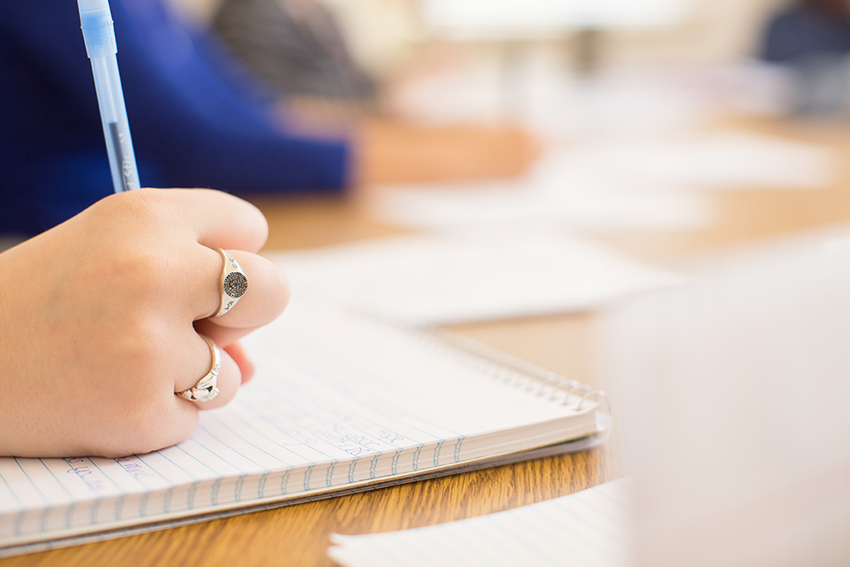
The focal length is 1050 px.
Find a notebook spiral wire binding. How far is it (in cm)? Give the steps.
Pixel: (524, 371)
Edge pixels: (428, 330), (609, 405)
Apparent span = sqrt((609 - 428)^2 + (405 - 330)^2) = 196 px
Physical span ≈ 6.9 cm
Depth = focal length * physical span / apparent span = 1050 * 6.9 / 196 = 37.0 cm
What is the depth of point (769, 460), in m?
0.269
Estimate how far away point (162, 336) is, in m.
0.320
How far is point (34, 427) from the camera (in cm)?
31.8
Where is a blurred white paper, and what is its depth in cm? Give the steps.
Pixel: (471, 275)
Edge pixels: (274, 258), (678, 275)
Apparent span = sqrt((678 - 274)^2 + (275 - 258)^2) = 404 px
Physical span ≈ 22.4 cm
Depth = focal length * physical span / apparent span = 1050 * 22.4 / 404 = 58.2 cm
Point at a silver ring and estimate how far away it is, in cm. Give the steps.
Pixel: (230, 284)
Edge pixels: (226, 312), (232, 256)
Apparent span = sqrt((232 - 226)^2 + (312 - 256)^2) = 56 px
Physical span ≈ 1.8 cm
Depth = focal length * physical span / apparent span = 1050 * 1.8 / 56 = 33.8 cm
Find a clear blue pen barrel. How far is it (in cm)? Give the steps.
Pixel: (116, 123)
Edge pixels: (102, 57), (127, 189)
Apparent span = sqrt((127 - 102)^2 + (189 - 57)^2) = 134 px
Physical span ≈ 4.5 cm
Depth = focal length * physical span / apparent span = 1050 * 4.5 / 134 = 35.3 cm
